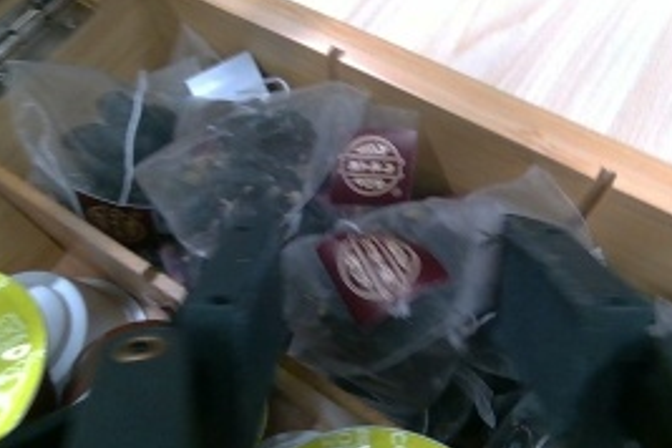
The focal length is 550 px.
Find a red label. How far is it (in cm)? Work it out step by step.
Position in the image: (381, 270)
Edges: (337, 289), (413, 244)
Size in pixels = sqrt((413 - 337)**2 + (289 - 244)**2) = 88 px
Actual size ~ 1.8 cm
Distance from the camera = focal length * actual size / size in pixels = 550 * 1.8 / 88 = 11.2 cm
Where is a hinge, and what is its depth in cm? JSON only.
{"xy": [26, 33], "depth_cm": 14.4}
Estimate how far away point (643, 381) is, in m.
0.071
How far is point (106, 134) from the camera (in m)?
0.135
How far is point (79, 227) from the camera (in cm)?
11.8
